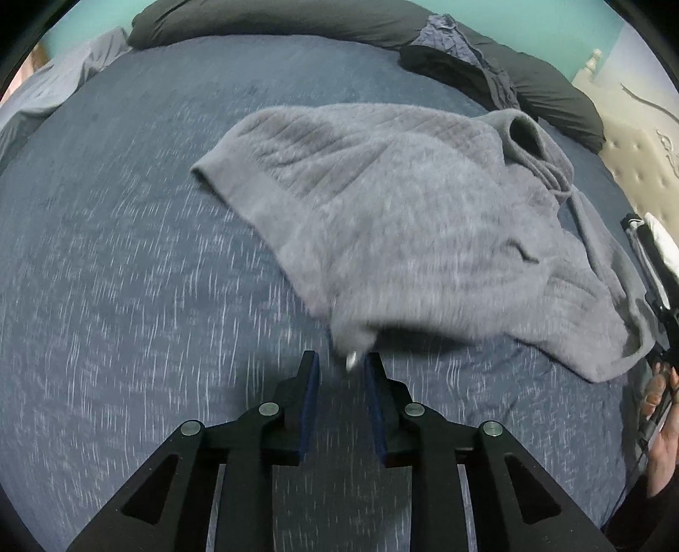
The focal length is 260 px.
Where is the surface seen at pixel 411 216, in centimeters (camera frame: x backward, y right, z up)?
(-13.1, 3.8, 3.8)

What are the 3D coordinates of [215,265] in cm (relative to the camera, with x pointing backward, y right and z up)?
(-15.2, -7.8, 1.5)

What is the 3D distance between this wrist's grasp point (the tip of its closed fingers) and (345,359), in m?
0.012

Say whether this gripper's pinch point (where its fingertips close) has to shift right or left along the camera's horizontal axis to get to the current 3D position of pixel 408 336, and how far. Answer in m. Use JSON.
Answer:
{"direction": "right", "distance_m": 0.044}

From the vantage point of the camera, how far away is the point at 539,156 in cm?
22.3

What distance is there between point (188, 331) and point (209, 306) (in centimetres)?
2.0

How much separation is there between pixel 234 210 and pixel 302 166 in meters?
0.059

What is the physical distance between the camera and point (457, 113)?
36.6 centimetres

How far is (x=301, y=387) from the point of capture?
0.297 ft

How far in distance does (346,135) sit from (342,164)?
0.031 meters

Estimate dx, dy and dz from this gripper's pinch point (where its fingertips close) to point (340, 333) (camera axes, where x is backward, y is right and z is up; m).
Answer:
(-0.001, 0.001, 0.012)

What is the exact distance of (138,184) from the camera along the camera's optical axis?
0.542ft

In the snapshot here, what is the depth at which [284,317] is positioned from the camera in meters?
0.154

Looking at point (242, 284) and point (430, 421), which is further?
point (242, 284)

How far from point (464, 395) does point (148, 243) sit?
243 millimetres

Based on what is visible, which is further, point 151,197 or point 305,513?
point 151,197

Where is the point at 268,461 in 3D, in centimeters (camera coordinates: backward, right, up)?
(-6.1, -2.0, -4.9)

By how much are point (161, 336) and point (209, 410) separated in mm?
53

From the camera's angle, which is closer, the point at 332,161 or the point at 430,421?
the point at 430,421

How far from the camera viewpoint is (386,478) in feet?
0.406

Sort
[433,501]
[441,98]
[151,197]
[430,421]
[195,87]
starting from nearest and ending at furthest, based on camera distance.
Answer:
[433,501] → [430,421] → [151,197] → [195,87] → [441,98]

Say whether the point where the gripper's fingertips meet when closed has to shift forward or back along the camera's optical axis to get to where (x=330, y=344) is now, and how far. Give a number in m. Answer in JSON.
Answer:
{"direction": "forward", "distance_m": 0.021}

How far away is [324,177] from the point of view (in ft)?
0.565

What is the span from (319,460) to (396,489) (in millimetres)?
52

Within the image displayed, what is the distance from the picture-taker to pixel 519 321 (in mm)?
169

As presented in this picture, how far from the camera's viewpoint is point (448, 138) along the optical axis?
0.186m

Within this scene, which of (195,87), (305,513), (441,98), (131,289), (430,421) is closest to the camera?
(430,421)
